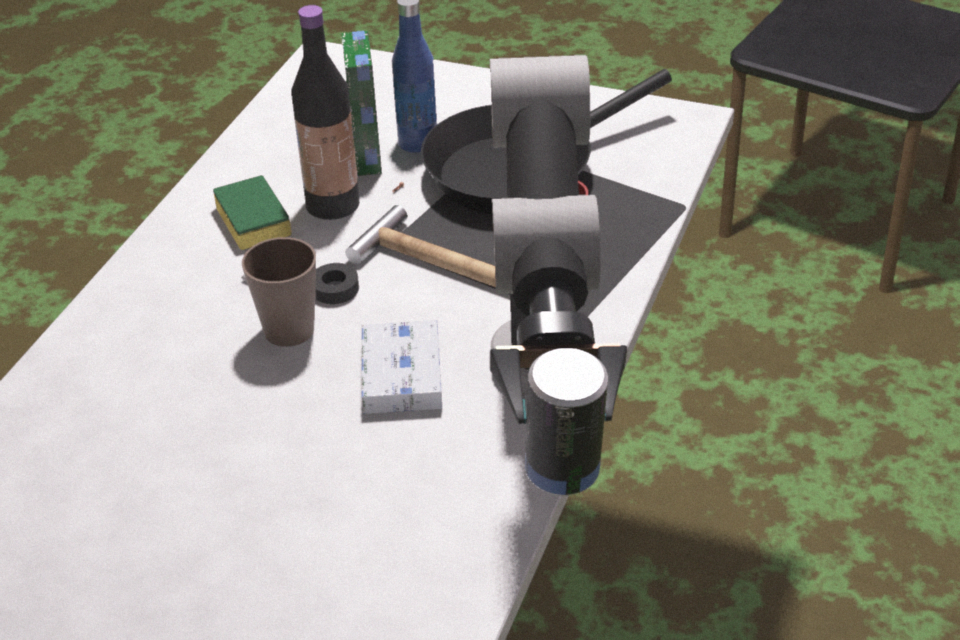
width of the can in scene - 0.06 m
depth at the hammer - 1.99 m
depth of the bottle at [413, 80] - 2.13 m
